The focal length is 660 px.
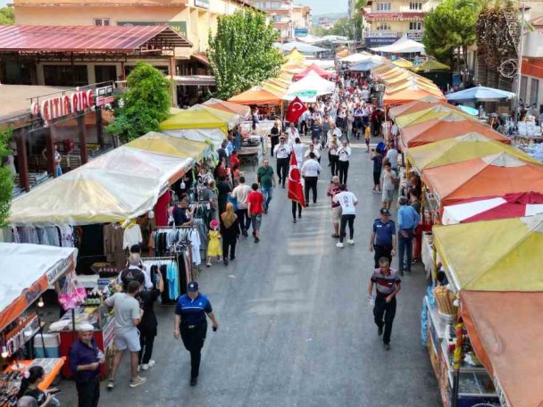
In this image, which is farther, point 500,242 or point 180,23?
point 180,23

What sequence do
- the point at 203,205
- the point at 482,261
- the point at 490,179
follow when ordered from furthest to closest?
1. the point at 203,205
2. the point at 490,179
3. the point at 482,261

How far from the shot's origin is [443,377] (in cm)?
790

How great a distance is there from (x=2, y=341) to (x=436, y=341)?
212 inches

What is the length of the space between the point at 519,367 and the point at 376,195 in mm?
13848

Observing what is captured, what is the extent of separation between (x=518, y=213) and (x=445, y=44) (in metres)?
38.5

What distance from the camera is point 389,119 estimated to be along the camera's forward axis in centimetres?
2716

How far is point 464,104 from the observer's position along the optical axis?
33.6 m

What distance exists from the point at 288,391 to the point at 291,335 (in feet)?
5.39

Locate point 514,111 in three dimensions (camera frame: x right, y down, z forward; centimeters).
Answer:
(1068, -406, 2844)

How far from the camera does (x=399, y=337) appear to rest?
9.90 m

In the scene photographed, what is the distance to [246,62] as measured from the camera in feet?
104

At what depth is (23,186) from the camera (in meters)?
18.1

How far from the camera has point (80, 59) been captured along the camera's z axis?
2866 cm

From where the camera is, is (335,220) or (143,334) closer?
(143,334)

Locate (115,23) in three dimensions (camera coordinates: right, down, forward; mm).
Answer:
(-8830, -10224, 37518)

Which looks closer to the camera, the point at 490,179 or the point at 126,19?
the point at 490,179

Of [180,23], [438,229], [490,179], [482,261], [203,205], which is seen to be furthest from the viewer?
[180,23]

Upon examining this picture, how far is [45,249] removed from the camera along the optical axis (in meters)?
8.64

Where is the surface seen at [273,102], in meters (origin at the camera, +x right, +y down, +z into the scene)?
(0.10, -3.98, 25.80)

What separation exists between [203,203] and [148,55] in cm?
1675

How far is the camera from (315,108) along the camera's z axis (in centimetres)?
3330

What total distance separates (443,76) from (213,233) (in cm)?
3786
